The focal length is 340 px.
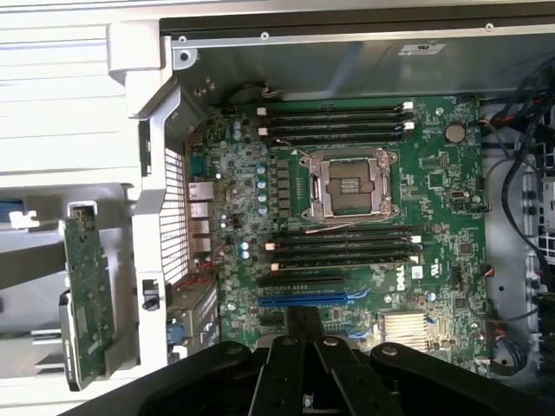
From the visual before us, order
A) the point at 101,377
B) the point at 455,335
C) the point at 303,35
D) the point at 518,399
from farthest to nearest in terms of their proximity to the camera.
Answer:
the point at 455,335, the point at 101,377, the point at 303,35, the point at 518,399

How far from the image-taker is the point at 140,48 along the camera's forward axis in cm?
20.5

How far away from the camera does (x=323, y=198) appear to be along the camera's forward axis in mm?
353

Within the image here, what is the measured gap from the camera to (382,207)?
1.156ft

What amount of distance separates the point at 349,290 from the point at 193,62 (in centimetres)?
26.3

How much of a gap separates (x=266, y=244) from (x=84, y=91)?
0.265m

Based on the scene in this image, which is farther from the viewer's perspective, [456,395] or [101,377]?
[101,377]

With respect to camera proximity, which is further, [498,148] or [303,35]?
[498,148]

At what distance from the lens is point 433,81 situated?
32.0 cm

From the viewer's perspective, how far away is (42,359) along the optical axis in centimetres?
37.5

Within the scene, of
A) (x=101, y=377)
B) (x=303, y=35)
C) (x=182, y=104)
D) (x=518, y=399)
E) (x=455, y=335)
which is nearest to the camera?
(x=518, y=399)

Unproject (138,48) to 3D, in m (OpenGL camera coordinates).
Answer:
(-0.084, 0.099, -0.205)

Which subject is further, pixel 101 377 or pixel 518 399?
pixel 101 377

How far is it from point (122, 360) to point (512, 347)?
0.415 m

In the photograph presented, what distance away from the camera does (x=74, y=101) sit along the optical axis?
37.6 cm

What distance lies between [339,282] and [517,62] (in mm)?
243

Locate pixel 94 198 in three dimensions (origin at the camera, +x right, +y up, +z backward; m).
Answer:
(-0.200, 0.014, -0.373)

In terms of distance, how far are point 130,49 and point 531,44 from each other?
0.866ft

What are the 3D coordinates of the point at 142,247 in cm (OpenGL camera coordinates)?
(-8.2, -2.2, -20.7)

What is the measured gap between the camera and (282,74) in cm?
28.0

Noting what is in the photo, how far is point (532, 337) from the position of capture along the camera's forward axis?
1.187ft

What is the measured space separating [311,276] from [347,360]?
0.256 metres

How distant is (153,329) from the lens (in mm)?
209
